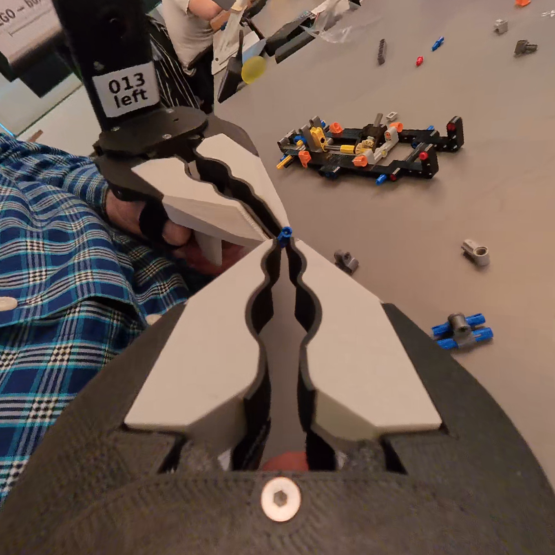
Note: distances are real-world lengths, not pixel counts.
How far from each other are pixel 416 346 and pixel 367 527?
0.146 ft

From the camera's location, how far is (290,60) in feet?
1.951

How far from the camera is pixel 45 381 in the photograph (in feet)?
0.414

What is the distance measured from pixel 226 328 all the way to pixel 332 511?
0.048 metres

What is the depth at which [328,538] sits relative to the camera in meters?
0.046

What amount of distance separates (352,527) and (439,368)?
1.64 inches

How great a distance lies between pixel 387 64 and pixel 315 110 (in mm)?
97

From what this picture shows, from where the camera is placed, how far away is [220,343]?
0.081 meters

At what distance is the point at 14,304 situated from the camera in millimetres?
145

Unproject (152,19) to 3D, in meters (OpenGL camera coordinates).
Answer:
(-0.825, 1.723, -2.190)

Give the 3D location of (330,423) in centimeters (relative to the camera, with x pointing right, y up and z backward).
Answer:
(1.2, -3.1, -7.1)

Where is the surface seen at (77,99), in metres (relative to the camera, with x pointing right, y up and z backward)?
(-2.325, 2.086, -3.888)

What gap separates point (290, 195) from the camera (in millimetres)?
317

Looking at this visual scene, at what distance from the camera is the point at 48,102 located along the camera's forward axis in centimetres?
368.4

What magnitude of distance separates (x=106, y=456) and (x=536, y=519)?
7.1 centimetres

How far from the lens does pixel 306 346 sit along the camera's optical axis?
81mm

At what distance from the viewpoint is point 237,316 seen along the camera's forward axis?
90 mm
